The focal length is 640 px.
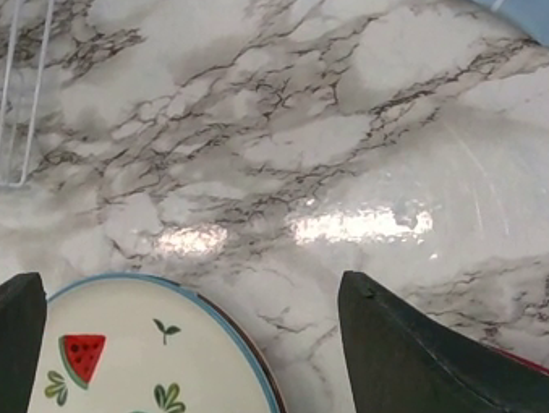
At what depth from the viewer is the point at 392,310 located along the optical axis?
0.117 m

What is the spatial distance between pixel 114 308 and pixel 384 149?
18.0 cm

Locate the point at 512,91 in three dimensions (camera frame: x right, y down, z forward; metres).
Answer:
(0.114, -0.055, 0.316)

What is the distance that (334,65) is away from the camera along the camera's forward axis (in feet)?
1.162

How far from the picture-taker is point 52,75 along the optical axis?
43.9 centimetres

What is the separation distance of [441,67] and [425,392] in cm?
26.6

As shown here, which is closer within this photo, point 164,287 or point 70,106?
point 164,287

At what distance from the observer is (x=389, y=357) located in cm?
10.8

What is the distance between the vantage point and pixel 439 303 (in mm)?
320

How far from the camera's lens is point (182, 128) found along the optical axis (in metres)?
0.390

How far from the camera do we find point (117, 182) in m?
0.406

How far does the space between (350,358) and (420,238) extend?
0.196 meters

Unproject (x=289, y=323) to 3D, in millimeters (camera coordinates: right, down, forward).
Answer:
(7, 64, 349)

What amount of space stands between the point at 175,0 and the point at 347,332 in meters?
0.316

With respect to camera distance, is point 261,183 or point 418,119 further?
point 261,183

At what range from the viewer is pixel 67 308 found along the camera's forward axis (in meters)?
0.382

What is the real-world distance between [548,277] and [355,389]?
199 mm

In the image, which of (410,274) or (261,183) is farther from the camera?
(261,183)

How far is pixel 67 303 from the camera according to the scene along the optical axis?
0.381m

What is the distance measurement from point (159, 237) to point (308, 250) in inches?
3.85

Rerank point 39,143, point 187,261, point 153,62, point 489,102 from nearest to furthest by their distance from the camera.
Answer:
point 489,102 < point 187,261 < point 153,62 < point 39,143

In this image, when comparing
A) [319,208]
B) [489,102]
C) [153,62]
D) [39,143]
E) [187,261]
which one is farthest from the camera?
[39,143]

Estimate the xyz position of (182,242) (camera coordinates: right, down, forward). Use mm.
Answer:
(-56, 22, 382)
